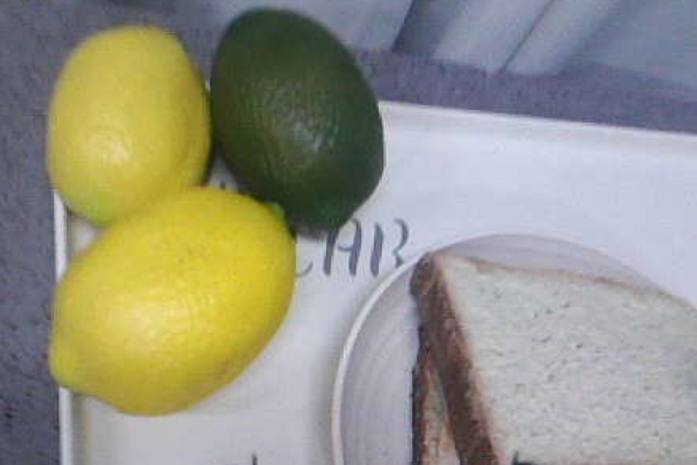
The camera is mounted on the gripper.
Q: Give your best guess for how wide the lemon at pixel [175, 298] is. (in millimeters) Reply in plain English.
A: Something like 85 millimeters.
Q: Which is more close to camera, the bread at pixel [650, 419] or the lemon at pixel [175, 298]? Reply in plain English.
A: Should be the lemon.
